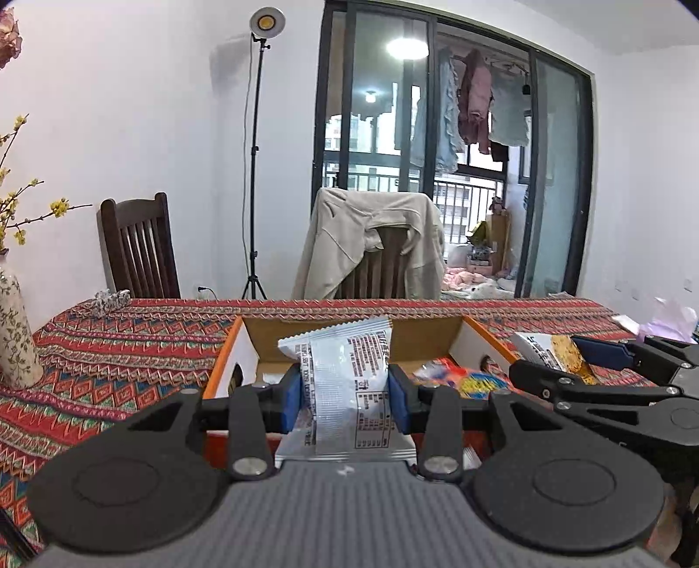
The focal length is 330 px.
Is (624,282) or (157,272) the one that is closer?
(157,272)

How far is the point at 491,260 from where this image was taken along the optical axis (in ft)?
12.260

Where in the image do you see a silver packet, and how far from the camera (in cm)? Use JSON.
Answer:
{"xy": [345, 385], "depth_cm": 13.0}

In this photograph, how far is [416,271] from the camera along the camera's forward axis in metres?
1.221

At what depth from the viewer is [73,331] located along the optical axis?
0.450 m

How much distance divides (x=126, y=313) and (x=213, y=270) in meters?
1.265

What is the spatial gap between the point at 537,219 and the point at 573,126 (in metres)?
0.980

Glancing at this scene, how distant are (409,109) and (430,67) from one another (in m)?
0.368

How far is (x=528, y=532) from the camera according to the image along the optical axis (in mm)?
36

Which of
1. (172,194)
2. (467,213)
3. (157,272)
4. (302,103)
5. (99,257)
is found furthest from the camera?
(467,213)

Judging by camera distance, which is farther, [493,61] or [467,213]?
[467,213]

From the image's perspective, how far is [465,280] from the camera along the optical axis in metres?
3.375

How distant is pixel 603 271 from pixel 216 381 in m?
2.913

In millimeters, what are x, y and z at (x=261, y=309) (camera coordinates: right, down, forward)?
(-169, 37, 628)

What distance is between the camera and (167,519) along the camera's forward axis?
0.126ft

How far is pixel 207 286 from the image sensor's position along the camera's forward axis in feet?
5.473

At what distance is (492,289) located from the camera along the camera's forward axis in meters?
3.013

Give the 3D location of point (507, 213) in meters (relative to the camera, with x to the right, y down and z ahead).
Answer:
(2.011, -0.965, 3.660)
